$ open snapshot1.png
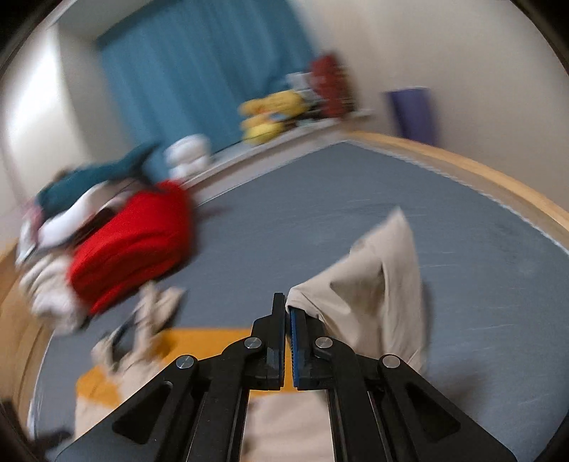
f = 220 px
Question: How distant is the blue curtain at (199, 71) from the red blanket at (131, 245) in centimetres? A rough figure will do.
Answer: 145 cm.

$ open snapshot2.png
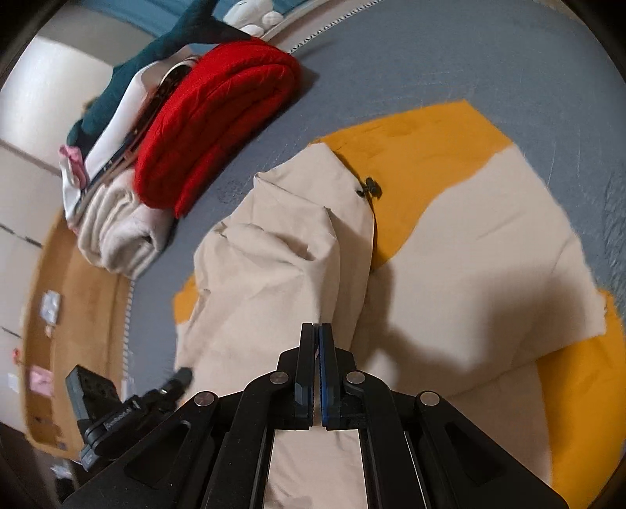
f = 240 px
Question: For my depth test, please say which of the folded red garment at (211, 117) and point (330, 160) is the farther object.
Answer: The folded red garment at (211, 117).

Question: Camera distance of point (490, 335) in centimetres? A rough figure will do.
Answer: 13 cm.

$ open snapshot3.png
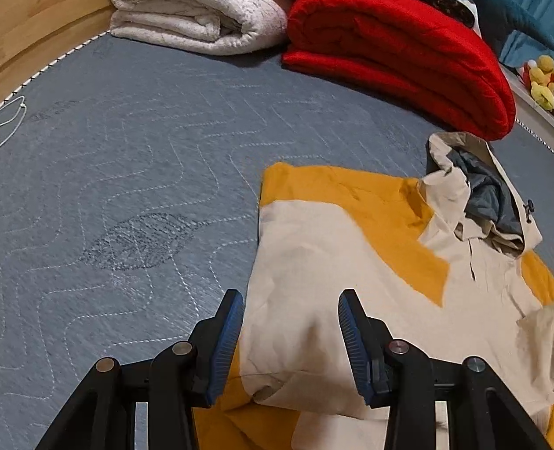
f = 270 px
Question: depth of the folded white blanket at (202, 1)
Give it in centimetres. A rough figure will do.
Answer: 42 cm.

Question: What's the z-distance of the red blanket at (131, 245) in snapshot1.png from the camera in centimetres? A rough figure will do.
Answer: 53 cm.

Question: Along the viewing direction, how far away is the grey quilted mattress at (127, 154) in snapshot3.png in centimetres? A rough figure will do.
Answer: 33 cm.

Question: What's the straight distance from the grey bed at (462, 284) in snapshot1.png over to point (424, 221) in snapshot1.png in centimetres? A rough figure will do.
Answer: 18 cm.

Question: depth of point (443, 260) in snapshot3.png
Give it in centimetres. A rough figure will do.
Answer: 27 cm.

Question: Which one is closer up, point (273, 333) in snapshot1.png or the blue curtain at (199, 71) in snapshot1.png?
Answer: Point (273, 333) in snapshot1.png.

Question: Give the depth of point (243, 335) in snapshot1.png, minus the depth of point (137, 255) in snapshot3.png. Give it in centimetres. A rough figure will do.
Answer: 10 cm.

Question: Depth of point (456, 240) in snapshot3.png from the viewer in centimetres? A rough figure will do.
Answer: 30 cm.

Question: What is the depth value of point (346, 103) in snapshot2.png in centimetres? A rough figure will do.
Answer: 35 cm.

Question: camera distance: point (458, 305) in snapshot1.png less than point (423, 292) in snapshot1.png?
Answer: Yes.

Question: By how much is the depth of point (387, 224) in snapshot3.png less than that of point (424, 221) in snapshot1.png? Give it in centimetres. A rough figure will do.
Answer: 10 cm.

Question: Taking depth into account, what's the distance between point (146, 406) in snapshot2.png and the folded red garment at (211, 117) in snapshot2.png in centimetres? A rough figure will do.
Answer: 56 cm.

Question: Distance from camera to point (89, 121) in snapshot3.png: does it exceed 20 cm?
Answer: Yes.

